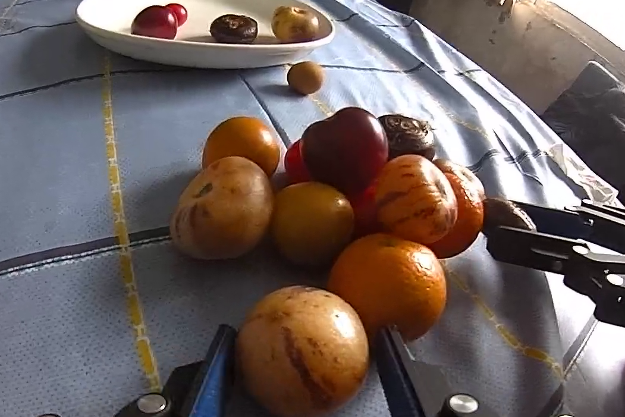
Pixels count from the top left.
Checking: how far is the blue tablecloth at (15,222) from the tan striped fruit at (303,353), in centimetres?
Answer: 15.2 cm or so.
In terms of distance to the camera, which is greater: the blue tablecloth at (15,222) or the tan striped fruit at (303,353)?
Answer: It would be the blue tablecloth.
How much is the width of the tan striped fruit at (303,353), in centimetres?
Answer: That'd be about 4.1 cm.
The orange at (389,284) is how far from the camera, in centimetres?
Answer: Roughly 12.4 cm.
